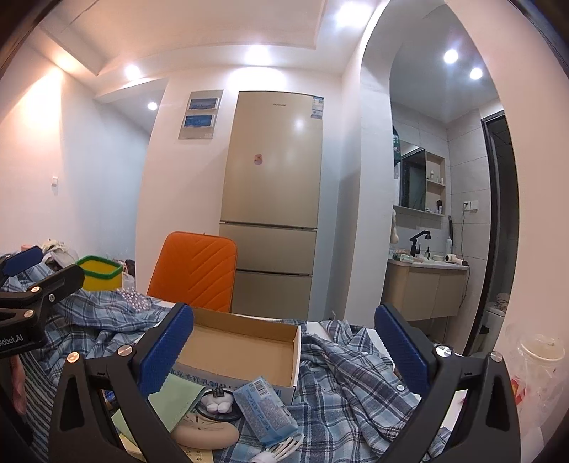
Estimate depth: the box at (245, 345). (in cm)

It's about 36.7 cm away.

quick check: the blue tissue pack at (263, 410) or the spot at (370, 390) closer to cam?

Looks like the blue tissue pack at (263, 410).

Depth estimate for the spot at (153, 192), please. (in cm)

It's roughly 157.6 cm from the lens.

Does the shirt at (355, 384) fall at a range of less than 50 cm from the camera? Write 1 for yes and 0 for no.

1

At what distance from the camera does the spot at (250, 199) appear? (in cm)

111.8 cm.

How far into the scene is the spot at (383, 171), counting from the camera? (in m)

Estimated at 1.215 m.

